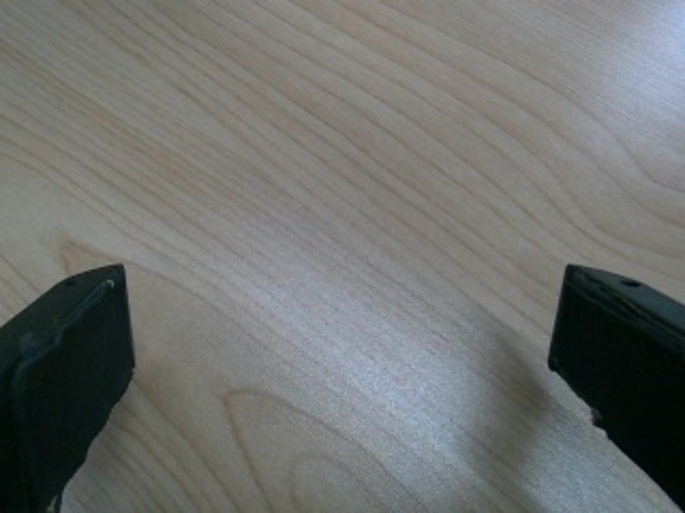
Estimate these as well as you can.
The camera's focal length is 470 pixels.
In three-dimensional space, how far apart are the spot at pixel (585, 101) and the spot at pixel (561, 387)? (in inches)
Answer:
about 3.6 inches
From the camera's viewpoint, is the spot at pixel (253, 69) closer in than the spot at pixel (394, 492)?
Answer:
no
Distance from camera to the spot at pixel (634, 140) minus distance to the spot at pixel (561, 387): what is it? (in inches)
Answer:
about 1.4 inches
What margin of depth does the spot at pixel (585, 101) have over the spot at pixel (56, 268)? (in inches)
Answer:
about 1.6 inches
Range to the spot at pixel (281, 464)? (in inches)
Answer:
about 3.8 inches
Any idea how far the spot at pixel (281, 464) is from the spot at pixel (634, 140)? (in inches)
Answer:
about 5.3 inches
